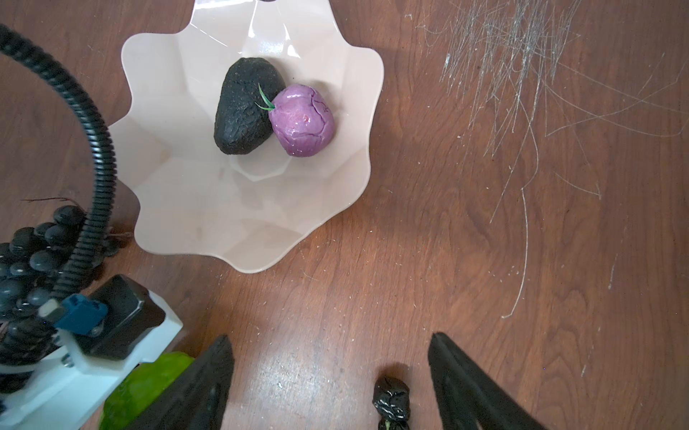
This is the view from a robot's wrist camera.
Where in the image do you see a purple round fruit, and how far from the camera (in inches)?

x=301, y=119, 7.8 inches

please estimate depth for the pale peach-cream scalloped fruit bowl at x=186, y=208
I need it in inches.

9.2

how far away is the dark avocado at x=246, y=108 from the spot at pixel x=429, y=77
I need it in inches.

7.7

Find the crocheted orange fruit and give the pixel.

no crocheted orange fruit in view

